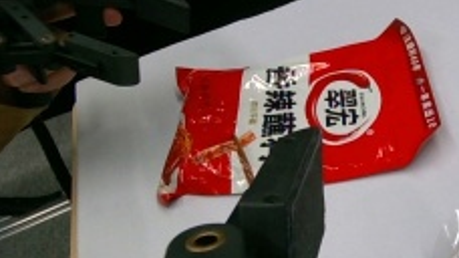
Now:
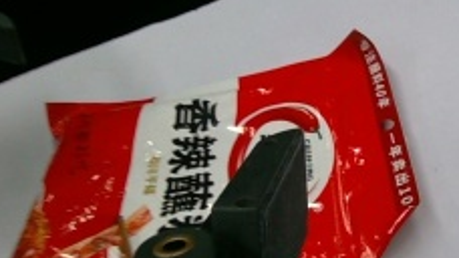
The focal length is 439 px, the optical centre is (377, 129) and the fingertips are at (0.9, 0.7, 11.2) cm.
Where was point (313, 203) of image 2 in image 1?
[366, 129]
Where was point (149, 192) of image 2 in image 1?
[253, 122]
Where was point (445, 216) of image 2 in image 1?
out of view
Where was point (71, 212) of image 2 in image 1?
[203, 130]
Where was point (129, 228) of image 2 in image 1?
[242, 143]
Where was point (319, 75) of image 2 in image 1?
[369, 51]
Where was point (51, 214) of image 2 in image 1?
[191, 130]
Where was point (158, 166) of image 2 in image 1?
[256, 107]
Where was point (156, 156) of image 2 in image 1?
[255, 101]
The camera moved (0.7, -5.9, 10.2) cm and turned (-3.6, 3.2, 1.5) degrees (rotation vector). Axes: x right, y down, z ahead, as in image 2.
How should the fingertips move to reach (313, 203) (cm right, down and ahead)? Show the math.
Same point in image 1: (366, 129)
Lens distortion: small
With the camera's turn undone = (366, 129) rotated by (3.6, -3.2, -1.5) degrees = (341, 102)
Parallax in y = 102 - 203 = -101 px
Pixels from centre = 102 - 129 = -27 px
Depth = (focal length * move down - pixels from centre * move ahead) / parallax = (439 * (-5.9) - (-27) * 10.2) / (-101) = (-2590.1 - (-275.4)) / (-101) = -2314.7 / (-101) = 22.9 cm
Right of the camera = (x - centre x) * depth / focal length = (313 - 377) * 22.9 / 439 = -3.3 cm
Down from the camera = (y - centre y) * depth / focal length = (203 - 129) * 22.9 / 439 = 3.9 cm
Offset = (right, down, depth) - fingertips = (-3.3, 3.9, 22.9) - (0.9, 0.7, 11.2) = (-4.2, 3.2, 11.7) cm
Would the fingertips close on that exact spot? no
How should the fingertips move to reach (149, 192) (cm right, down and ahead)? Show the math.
Same point in image 1: (253, 122)
Lens distortion: small
With the camera's turn undone = (253, 122) rotated by (3.6, -3.2, -1.5) degrees = (225, 98)
Parallax in y = 98 - 192 = -94 px
Pixels from centre = 98 - 129 = -31 px
Depth = (focal length * move down - pixels from centre * move ahead) / parallax = (439 * (-5.9) - (-31) * 10.2) / (-94) = (-2590.1 - (-316.2)) / (-94) = -2273.9 / (-94) = 24.2 cm
Right of the camera = (x - centre x) * depth / focal length = (149 - 377) * 24.2 / 439 = -12.6 cm
Down from the camera = (y - centre y) * depth / focal length = (192 - 129) * 24.2 / 439 = 3.5 cm
Offset = (right, down, depth) - fingertips = (-12.6, 3.5, 24.2) - (0.9, 0.7, 11.2) = (-13.5, 2.8, 13.0) cm
Would the fingertips close on that exact spot? no
